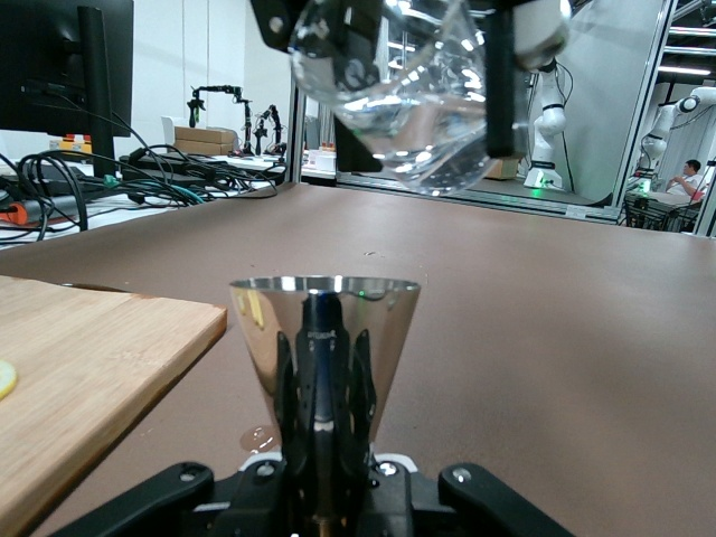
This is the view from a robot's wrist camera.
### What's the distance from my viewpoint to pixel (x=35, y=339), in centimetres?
25.5cm

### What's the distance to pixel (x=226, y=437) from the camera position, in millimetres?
217mm

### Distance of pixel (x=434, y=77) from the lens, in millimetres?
200mm

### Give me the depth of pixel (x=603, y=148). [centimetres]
200.4cm

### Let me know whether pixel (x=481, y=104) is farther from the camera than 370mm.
nope

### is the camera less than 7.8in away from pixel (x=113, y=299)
nope

